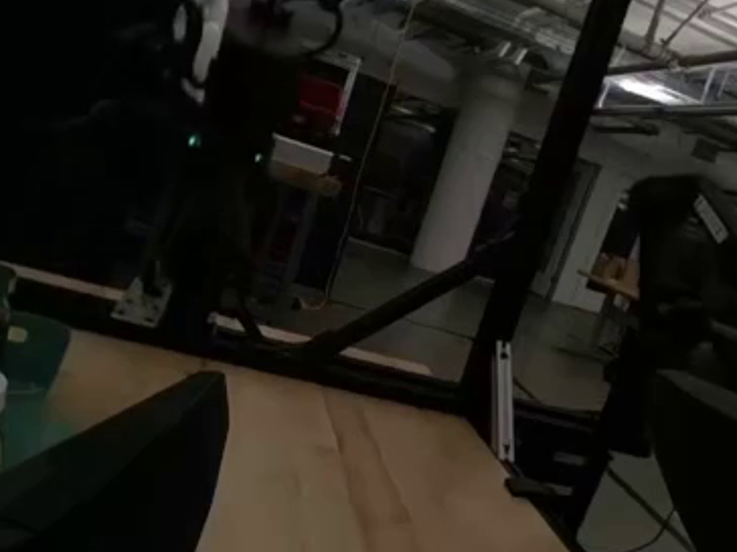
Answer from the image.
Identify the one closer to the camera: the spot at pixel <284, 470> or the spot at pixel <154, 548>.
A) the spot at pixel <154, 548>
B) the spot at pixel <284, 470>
A
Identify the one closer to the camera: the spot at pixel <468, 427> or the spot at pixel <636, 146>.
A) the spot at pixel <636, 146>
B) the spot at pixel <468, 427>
B
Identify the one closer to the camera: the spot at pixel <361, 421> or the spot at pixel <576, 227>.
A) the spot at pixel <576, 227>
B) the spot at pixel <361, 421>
B
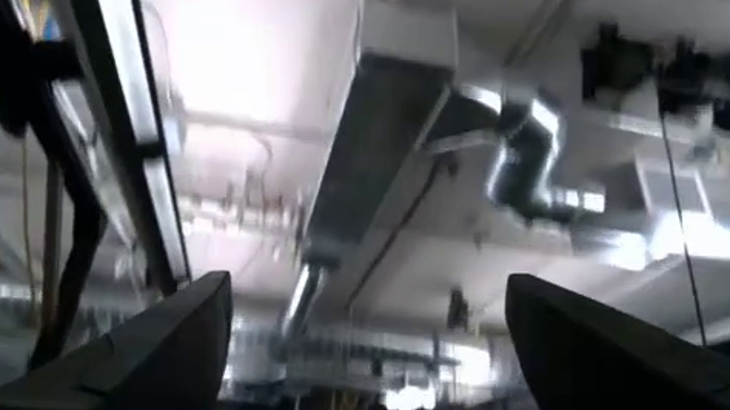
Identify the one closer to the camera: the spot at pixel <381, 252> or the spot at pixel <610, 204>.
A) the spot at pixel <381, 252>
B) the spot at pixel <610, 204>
B
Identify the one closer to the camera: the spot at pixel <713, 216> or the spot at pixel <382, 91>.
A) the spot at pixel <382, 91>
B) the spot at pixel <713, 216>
A
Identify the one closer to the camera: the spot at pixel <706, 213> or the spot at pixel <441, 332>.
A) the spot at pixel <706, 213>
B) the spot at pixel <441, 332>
A
